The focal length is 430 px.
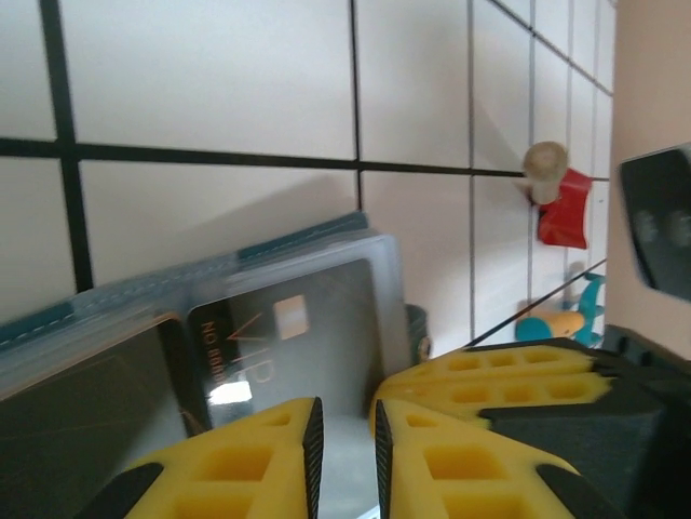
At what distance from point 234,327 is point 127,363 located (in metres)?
0.025

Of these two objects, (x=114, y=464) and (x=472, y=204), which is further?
(x=472, y=204)

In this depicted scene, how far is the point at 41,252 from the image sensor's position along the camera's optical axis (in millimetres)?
90

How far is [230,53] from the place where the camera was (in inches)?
4.77

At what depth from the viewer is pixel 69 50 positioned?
0.300 feet

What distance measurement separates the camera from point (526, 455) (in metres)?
0.066

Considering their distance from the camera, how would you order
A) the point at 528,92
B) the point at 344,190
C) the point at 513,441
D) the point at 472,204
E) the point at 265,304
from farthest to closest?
the point at 528,92, the point at 472,204, the point at 344,190, the point at 265,304, the point at 513,441

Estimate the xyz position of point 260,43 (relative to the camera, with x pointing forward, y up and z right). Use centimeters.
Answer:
(12.9, 6.6, -2.5)

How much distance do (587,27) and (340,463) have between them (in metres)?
0.471

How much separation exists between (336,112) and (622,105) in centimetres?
56.8

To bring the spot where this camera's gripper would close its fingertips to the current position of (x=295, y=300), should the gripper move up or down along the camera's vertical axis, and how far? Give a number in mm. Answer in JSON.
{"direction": "up", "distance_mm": 24}

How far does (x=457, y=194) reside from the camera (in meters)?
0.228

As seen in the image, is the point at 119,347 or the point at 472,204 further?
the point at 472,204

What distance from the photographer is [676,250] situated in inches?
4.66

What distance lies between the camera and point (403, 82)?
0.185 m

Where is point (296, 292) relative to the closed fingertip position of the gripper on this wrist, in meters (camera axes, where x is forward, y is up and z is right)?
(0.021, 0.026, -0.014)

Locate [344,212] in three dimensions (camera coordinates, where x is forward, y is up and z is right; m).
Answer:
(0.162, 0.019, 0.001)

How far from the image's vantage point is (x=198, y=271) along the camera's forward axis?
0.114 meters

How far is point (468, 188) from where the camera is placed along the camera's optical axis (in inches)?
9.34

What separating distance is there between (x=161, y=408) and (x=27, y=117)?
68 mm

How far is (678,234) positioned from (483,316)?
0.152 metres

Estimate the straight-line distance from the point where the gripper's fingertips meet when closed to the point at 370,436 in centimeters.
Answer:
4.7

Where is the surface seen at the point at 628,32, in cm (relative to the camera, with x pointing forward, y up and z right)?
(54.4, 29.4, 36.7)

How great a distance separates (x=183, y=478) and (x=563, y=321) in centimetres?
32.0

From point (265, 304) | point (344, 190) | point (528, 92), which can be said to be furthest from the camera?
point (528, 92)

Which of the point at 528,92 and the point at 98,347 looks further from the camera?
the point at 528,92

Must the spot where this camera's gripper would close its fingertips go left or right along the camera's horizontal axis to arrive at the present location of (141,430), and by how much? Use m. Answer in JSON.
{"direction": "left", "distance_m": 0.046}
